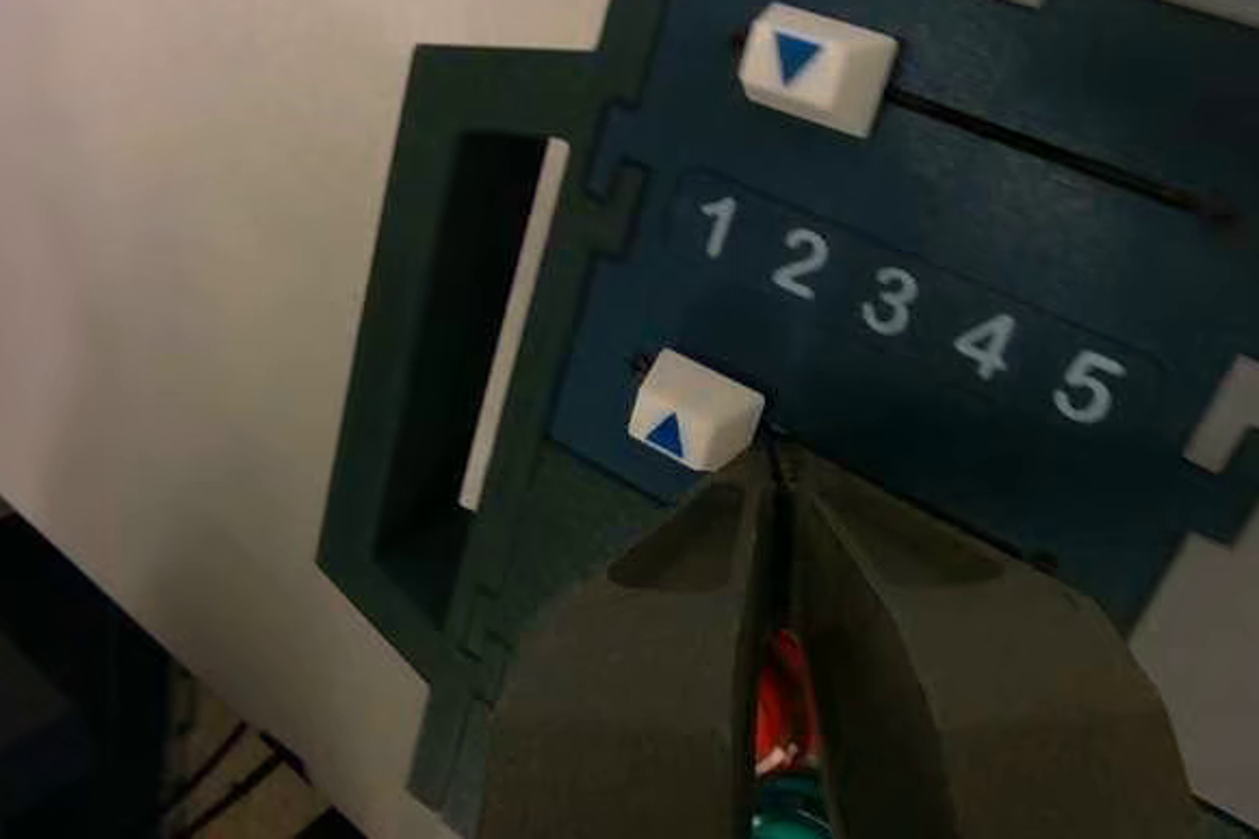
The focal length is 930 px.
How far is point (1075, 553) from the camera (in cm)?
13.2
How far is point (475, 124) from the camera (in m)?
0.161
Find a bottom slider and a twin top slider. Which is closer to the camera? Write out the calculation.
Bottom slider: at (701, 408), depth ≈ 14.0 cm
Twin top slider: at (815, 70), depth ≈ 11.9 cm
Comparison: 11.9 < 14.0
Answer: twin top slider
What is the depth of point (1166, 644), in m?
0.129
